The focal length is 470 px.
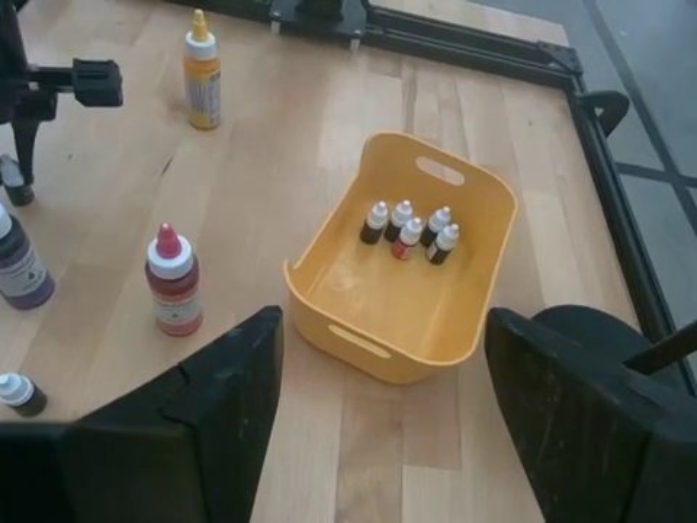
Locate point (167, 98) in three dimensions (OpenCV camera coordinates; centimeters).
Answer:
(-19.9, -18.0, 51.0)

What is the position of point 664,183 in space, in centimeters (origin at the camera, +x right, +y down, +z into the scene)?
(138.7, -34.2, 208.4)

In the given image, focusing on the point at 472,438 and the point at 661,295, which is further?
the point at 661,295

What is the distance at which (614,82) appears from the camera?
2.518 metres

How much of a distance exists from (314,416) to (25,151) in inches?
12.36

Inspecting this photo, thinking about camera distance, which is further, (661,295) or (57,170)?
(661,295)

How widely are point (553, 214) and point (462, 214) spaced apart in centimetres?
14.6

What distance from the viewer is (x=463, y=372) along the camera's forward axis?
39.8 cm

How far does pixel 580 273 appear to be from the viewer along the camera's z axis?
1.605 feet

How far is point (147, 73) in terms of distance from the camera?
1.726 feet

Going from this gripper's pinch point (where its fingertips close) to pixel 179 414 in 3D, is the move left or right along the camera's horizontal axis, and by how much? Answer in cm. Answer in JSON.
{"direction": "left", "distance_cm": 2.9}

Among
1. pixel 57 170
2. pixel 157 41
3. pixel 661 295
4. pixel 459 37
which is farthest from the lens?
pixel 459 37

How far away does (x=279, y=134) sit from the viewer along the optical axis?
20.22 inches

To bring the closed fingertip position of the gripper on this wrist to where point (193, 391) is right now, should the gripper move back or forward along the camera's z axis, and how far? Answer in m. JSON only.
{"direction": "back", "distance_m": 0.043}

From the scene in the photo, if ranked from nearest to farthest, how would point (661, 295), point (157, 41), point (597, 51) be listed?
point (661, 295) < point (157, 41) < point (597, 51)

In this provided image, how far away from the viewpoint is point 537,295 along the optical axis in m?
0.462

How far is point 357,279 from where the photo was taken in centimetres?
42.5

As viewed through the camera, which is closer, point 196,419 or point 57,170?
point 196,419

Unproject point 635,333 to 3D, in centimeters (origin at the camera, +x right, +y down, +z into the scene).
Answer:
(25.7, 6.4, 42.5)

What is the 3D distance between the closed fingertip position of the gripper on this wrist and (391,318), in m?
0.304

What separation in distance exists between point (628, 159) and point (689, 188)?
0.288 metres

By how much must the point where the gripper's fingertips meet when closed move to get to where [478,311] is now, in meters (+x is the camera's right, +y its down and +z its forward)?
(0.091, 0.020, 0.251)

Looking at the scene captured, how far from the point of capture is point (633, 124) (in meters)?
2.318

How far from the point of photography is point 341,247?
17.25 inches

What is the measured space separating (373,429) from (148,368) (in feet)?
0.573

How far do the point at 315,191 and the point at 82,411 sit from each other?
28.2 centimetres

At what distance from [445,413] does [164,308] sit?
9.00 inches
